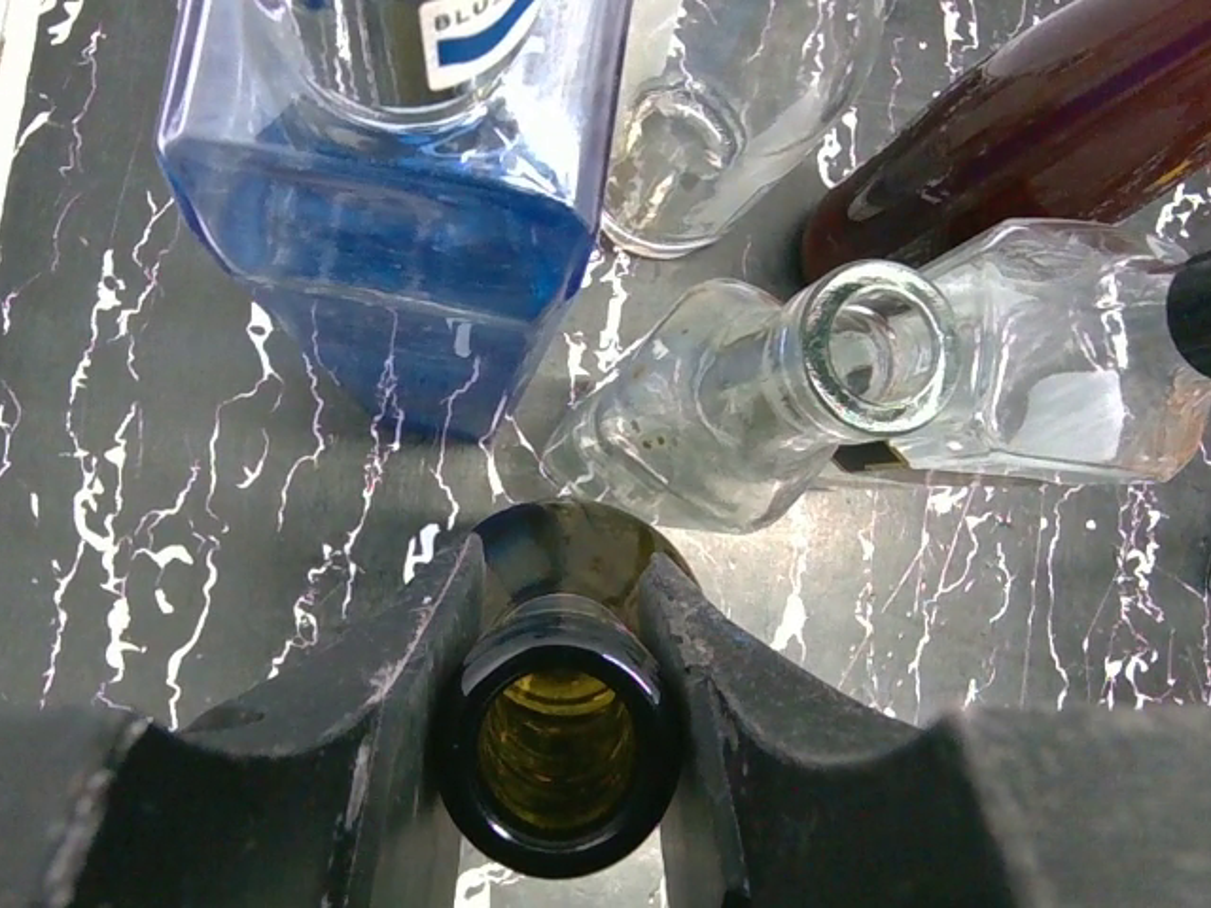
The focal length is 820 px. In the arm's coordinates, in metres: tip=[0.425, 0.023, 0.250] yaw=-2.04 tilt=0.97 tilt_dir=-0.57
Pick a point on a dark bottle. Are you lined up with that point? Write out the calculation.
Dark bottle: at (555, 748)
Going straight down, the gripper lands at: (558, 559)
Gap right in the picture ~ -0.005 m
Gap up in the picture ~ -0.026 m
Picture right, in the arm's axes = (cos(yaw), sin(yaw)) = (cos(-2.04), sin(-2.04)) = (-0.452, -0.892)
Picture up, in the arm's axes = (-sin(yaw), cos(yaw)) = (0.892, -0.452)
Move = gap right * picture right + gap up * picture up = -0.005 * (-0.452, -0.892) + (-0.026) * (0.892, -0.452) = (-0.021, 0.016) m
Goal = tip + move = (0.425, 0.023) + (-0.021, 0.016) = (0.404, 0.039) m
Distance to move = sqrt((-0.021)**2 + 0.016**2) = 0.026 m
Lined up (within 0.02 m)? 0.026 >= 0.02, so no
